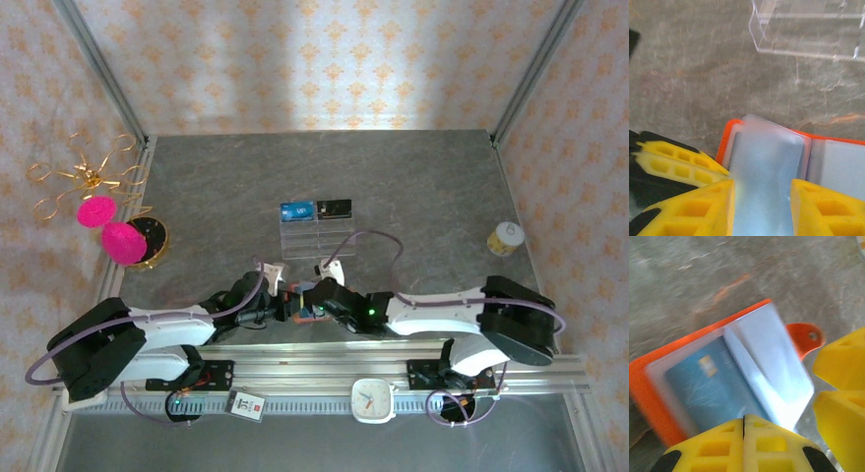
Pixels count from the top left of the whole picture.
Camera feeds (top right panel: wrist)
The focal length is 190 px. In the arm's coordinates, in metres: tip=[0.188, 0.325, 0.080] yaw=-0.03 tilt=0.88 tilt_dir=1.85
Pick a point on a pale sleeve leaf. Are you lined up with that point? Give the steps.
Pale sleeve leaf: at (765, 162)
Spot straight below the gripper: (788, 189)
Gap right in the image: about -0.015 m
Gap up in the image: about 0.019 m
Image right, in the arm's axes = (cos(yaw), sin(yaw)) = (cos(-0.03), sin(-0.03)) = (1.000, -0.030)
Image up, in the arm's axes = (-sin(yaw), cos(yaw)) = (0.030, 1.000)
Move = gap right * image right + gap up * image up = -0.015 * (1.000, -0.030) + 0.019 * (0.030, 1.000) = (-0.014, 0.019) m
New position = tip + move = (0.188, 0.325) + (-0.014, 0.019) = (0.174, 0.344) m
Distance to move = sqrt((-0.014)^2 + 0.019^2) = 0.024 m
Lined up (within 0.02 m)? 0.024 >= 0.02, so no
